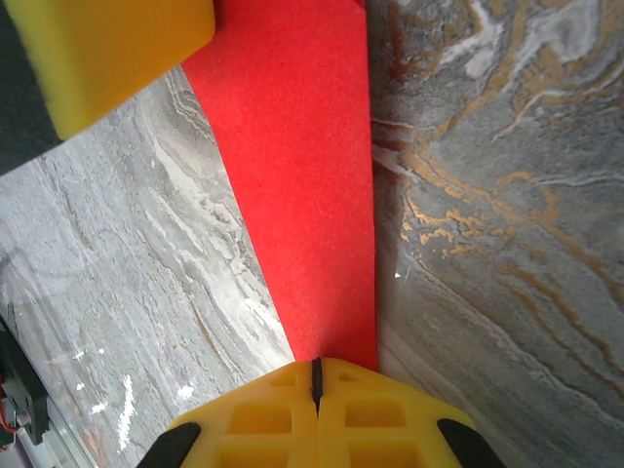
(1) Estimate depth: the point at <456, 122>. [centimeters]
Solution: 6.3 centimeters.
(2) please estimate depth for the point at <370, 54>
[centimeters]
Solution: 7.0 centimeters.
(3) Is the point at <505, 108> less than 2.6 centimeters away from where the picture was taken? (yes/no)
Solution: No.
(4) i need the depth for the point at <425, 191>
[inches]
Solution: 2.7 inches.
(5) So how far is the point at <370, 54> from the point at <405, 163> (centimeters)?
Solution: 2.1 centimeters.
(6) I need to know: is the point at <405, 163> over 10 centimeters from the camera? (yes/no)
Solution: No.
